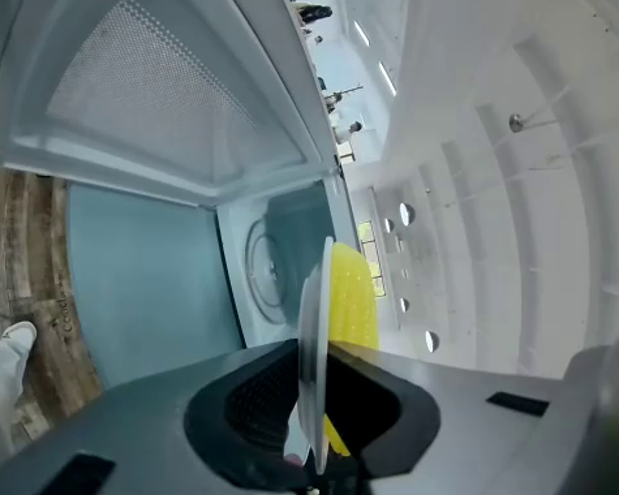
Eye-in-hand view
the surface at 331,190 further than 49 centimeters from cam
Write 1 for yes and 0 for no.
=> 0
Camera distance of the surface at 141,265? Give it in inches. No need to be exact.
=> around 8 inches
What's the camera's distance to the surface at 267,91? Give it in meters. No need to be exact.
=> around 0.12 meters
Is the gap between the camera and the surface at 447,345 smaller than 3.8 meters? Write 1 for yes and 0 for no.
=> 0
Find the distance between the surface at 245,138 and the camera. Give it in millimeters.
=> around 174 millimeters
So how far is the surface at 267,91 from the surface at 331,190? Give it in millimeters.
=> around 187 millimeters
